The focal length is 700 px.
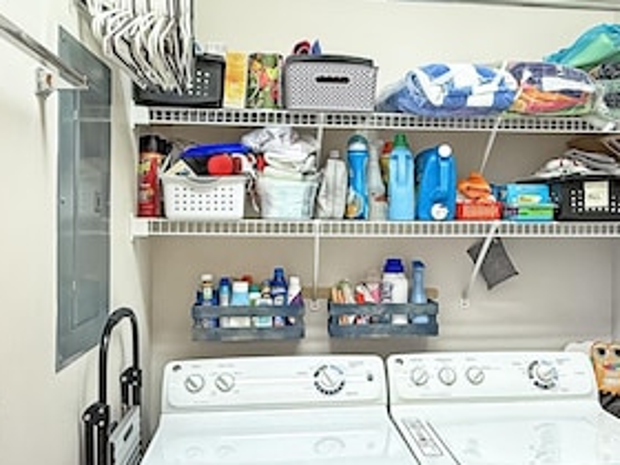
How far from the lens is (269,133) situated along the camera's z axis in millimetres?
2312

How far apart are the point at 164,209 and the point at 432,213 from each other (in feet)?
2.81

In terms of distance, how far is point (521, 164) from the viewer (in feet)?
8.57

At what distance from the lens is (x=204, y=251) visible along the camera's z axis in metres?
2.55

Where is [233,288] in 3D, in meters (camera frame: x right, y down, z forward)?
(-0.25, 0.20, 2.38)

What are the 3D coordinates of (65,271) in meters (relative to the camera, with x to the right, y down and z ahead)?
(-0.53, 0.09, 1.56)

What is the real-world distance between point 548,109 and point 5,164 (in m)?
1.61

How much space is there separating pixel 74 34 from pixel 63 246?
1.65 feet

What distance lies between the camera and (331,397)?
222 centimetres

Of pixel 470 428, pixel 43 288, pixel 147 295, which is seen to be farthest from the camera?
pixel 147 295

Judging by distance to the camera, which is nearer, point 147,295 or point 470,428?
point 470,428

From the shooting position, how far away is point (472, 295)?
8.46 feet

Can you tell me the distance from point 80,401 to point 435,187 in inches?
50.8

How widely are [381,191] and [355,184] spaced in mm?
107

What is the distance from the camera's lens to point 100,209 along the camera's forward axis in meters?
1.85

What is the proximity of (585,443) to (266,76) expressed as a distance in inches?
58.3

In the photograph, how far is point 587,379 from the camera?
228 cm

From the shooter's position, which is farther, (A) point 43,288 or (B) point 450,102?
(B) point 450,102

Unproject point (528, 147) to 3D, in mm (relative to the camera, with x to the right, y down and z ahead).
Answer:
(821, -310, 2608)

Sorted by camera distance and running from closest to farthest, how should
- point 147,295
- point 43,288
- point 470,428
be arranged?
1. point 43,288
2. point 470,428
3. point 147,295

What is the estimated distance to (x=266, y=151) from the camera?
226 centimetres

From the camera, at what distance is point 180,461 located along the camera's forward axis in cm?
183
